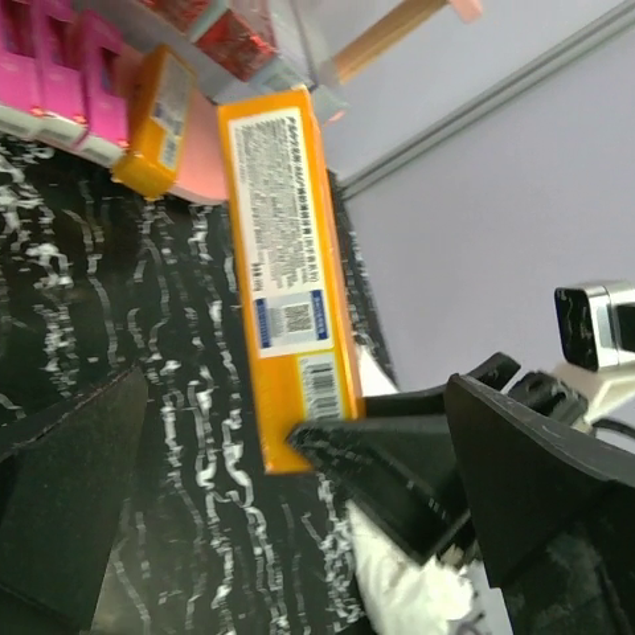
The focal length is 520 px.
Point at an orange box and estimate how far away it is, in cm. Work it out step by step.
Location: (300, 349)
Opposite edges: (263, 97), (311, 418)
Apparent size = sqrt((311 - 263)**2 + (418 - 97)**2) = 325 px
True size ~ 16.0 cm
Depth = focal length * true size / apparent size = 520 * 16.0 / 325 = 25.6 cm
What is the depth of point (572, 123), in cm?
78.6
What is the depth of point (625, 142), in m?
0.74
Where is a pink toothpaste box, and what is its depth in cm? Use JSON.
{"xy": [60, 80], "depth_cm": 44.3}
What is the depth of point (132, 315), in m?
0.49
